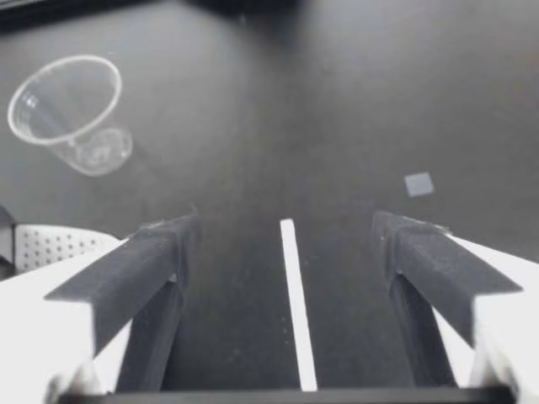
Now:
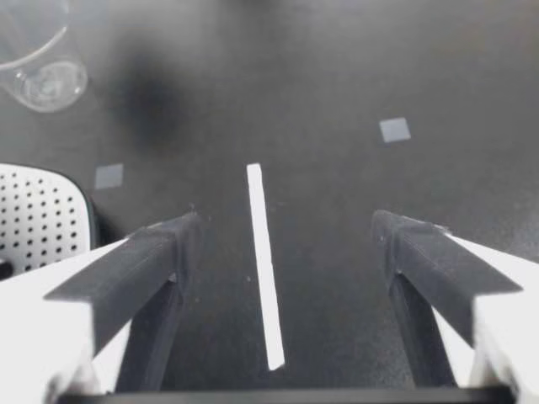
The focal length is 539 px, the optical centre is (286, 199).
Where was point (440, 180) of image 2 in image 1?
[464, 231]
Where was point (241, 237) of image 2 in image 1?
[276, 290]
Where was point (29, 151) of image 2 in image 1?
[80, 212]
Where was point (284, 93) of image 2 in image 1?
[313, 152]
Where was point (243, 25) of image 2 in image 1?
[274, 88]
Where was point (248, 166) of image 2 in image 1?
[282, 221]
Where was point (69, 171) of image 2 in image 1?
[115, 229]
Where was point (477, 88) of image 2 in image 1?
[497, 141]
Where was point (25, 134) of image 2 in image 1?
[76, 196]
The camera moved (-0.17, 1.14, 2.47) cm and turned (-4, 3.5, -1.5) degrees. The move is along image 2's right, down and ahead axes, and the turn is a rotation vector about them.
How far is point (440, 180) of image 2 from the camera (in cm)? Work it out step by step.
In image 1: (464, 231)
Lens distortion: small
Without the rotation = (464, 231) rotated by (4, -3.5, 1.5) degrees = (427, 197)
Parallax in y = 197 - 180 = 17 px
Pixels from centre = 197 - 199 = -2 px
Depth = (focal length · move down - pixels from centre · move ahead) / parallax = (539 · 1.14 - (-2) · 2.47) / 17 = (614.46 - (-4.94)) / 17 = 619.4 / 17 = 36.4 cm
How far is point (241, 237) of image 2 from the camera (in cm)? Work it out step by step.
In image 1: (276, 290)
Lens distortion: small
Without the rotation = (276, 290) rotated by (4, -3.5, 1.5) degrees = (241, 251)
Parallax in y = 251 - 237 = 14 px
Pixels from centre = 251 - 199 = 52 px
Depth = (focal length · move down - pixels from centre · move ahead) / parallax = (539 · 1.14 - 52 · 2.47) / 14 = (614.46 - 128.44) / 14 = 486.02 / 14 = 34.7 cm
